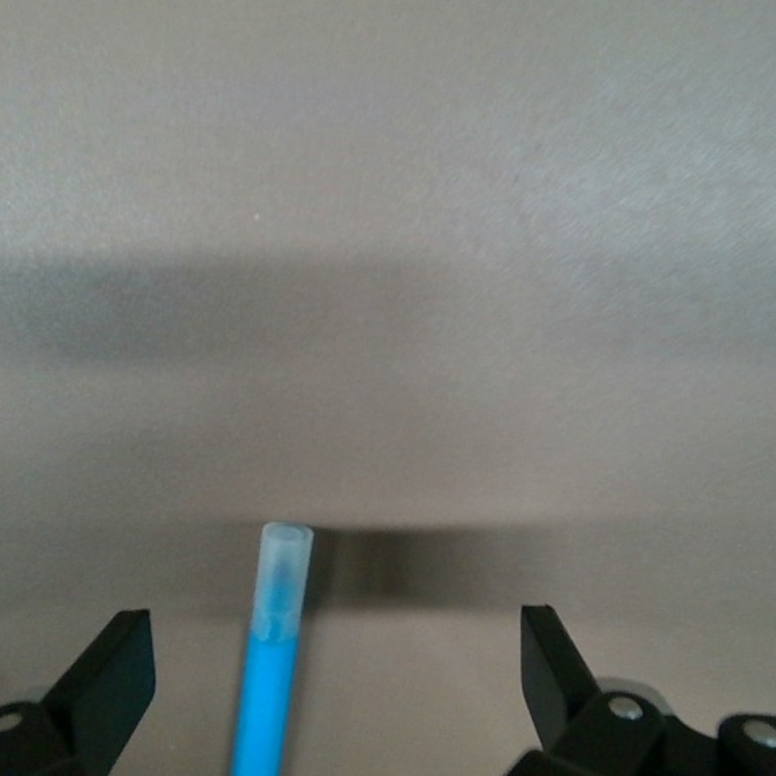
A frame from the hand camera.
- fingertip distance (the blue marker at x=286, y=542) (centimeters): 3.3
